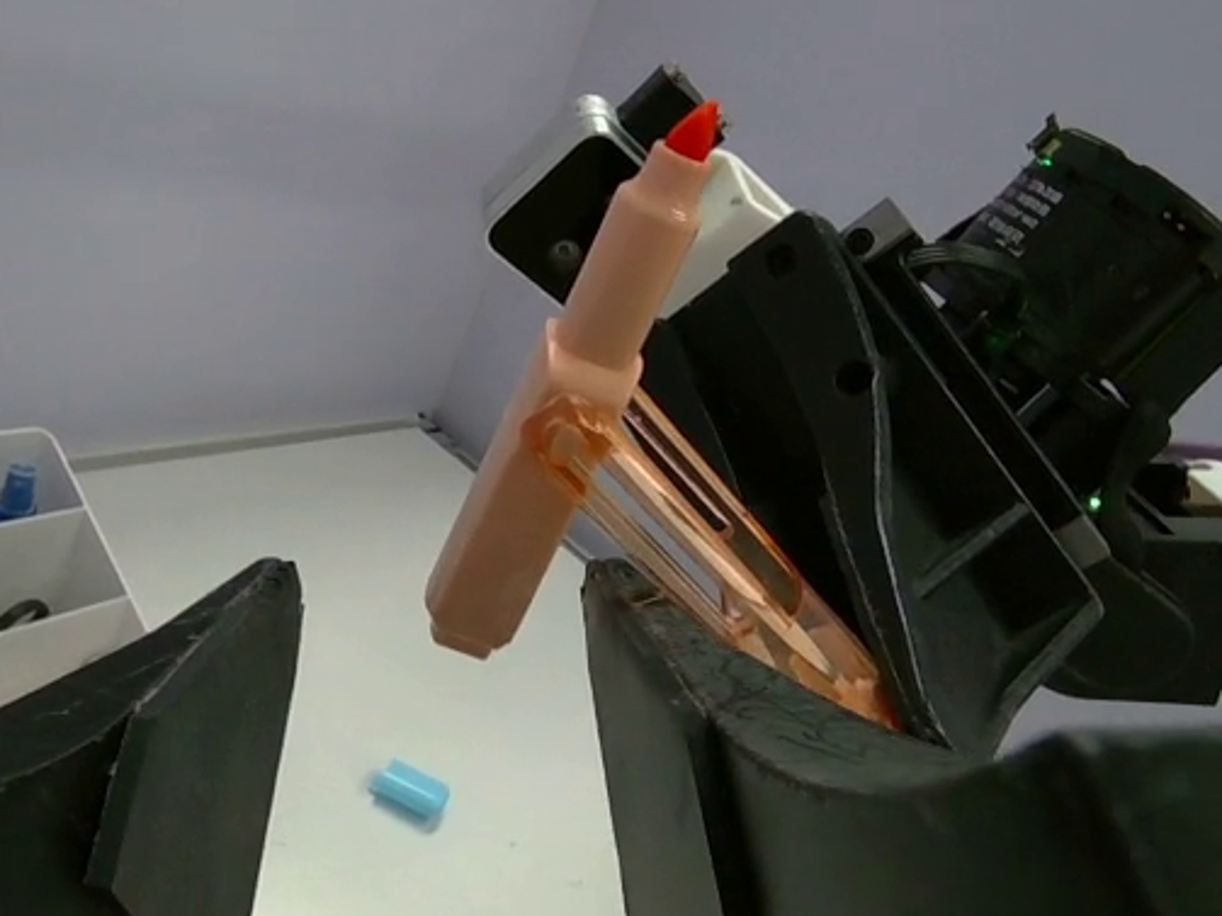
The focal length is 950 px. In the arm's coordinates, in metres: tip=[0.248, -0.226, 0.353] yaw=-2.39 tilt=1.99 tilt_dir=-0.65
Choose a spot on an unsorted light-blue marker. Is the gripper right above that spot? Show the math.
Unsorted light-blue marker: at (411, 790)
Spot straight below the gripper: below the picture
Error right in the picture: about 0.081 m
Error up in the picture: about 0.291 m
Picture right, in the arm's axes = (cos(yaw), sin(yaw)) = (cos(-2.39), sin(-2.39)) = (-0.731, -0.683)
Picture up, in the arm's axes = (-sin(yaw), cos(yaw)) = (0.683, -0.731)
Move = error right * picture right + error up * picture up = 0.081 * (-0.731, -0.683) + 0.291 * (0.683, -0.731) = (0.140, -0.268) m
Target = tip + move = (0.248, -0.226) + (0.140, -0.268) = (0.388, -0.494) m
Length of the move = sqrt(0.140^2 + (-0.268)^2) = 0.302 m
Lined up (within 0.02 m)? 0.302 >= 0.02, so no
